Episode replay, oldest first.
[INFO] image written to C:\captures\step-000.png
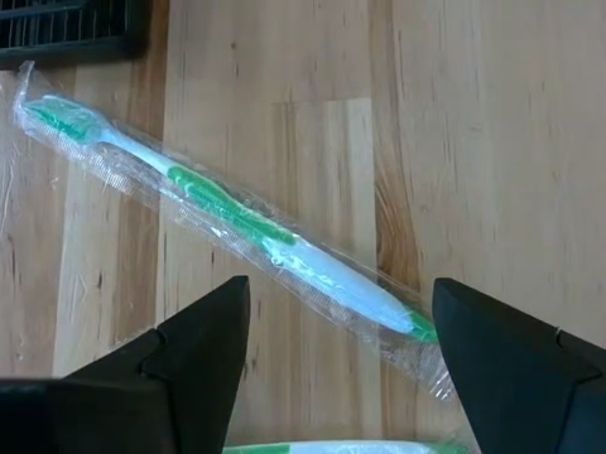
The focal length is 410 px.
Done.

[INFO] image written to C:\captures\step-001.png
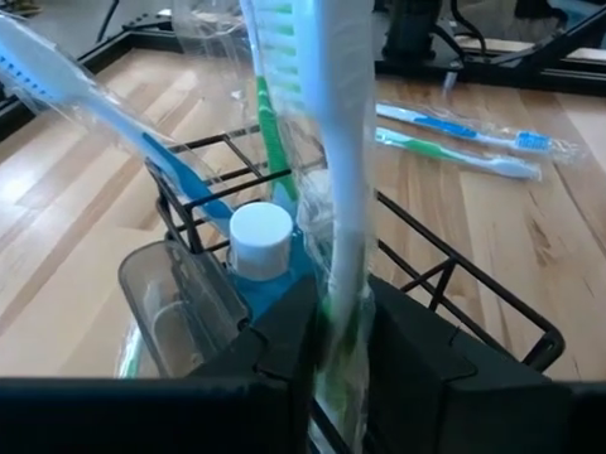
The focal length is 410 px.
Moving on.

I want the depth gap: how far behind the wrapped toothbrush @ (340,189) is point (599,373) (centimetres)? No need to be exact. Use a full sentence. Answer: The depth of point (599,373) minus the depth of the wrapped toothbrush @ (340,189) comes out to 14 centimetres.
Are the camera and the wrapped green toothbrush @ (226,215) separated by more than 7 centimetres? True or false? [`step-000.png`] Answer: true
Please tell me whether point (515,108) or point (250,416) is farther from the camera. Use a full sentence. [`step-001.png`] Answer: Out of point (515,108) and point (250,416), the one further from the camera is point (515,108).
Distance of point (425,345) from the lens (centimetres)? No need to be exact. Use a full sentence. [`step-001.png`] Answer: The range from the camera to point (425,345) is 7 centimetres.
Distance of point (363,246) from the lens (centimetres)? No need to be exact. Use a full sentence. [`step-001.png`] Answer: From where the picture was taken, point (363,246) is about 8 centimetres away.
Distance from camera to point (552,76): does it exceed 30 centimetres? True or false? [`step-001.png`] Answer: true
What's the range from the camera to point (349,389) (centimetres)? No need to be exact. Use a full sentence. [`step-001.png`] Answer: Looking through the camera, point (349,389) is about 9 centimetres away.
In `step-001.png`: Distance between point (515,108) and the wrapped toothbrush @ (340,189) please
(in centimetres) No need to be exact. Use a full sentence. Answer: Measured in 3D, the distance from point (515,108) to the wrapped toothbrush @ (340,189) is 47 centimetres.
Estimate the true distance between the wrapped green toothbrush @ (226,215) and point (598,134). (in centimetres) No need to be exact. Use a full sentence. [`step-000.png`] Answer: From the wrapped green toothbrush @ (226,215) to point (598,134) it is 14 centimetres.
